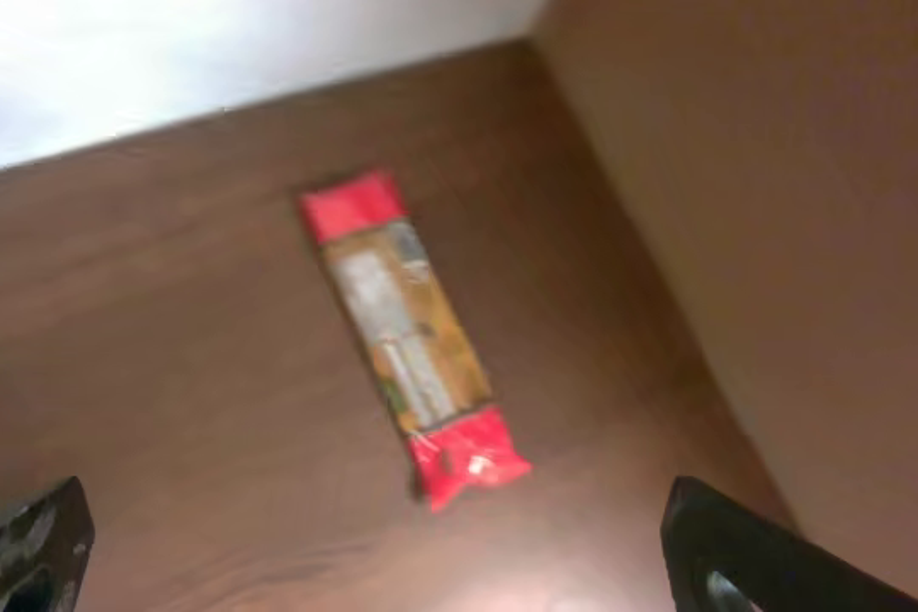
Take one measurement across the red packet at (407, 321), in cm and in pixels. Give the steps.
Actual size ≈ 28.9 cm
Opposite edges: (348, 181), (476, 485)
Size in the image = sqrt((476 - 348)^2 + (485 - 181)^2) = 330 px
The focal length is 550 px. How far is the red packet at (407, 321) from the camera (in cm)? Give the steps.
Distance from the camera = focal length * actual size / size in the image = 550 * 28.9 / 330 = 48.2 cm
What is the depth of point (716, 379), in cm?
54.2
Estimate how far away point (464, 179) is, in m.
0.559
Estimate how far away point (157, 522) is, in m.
0.429
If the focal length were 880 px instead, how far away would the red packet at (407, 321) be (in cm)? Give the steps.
Distance from the camera = focal length * actual size / size in the image = 880 * 28.9 / 330 = 77.1 cm
